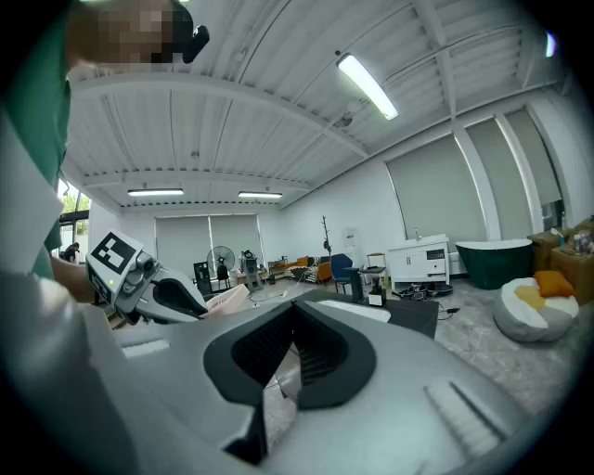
Depth-wise, how much farther is pixel column 320, row 224 than pixel column 385, row 211? Answer: ~1.46 m
How much is the distance from pixel column 374, row 170 to pixel column 385, row 211? Answer: ~0.97 m
What's the camera depth reading for pixel column 235, row 279? Answer: ~4.20 m
Compute the depth of pixel column 279, row 157 in camera coordinates. Answer: ~2.59 m
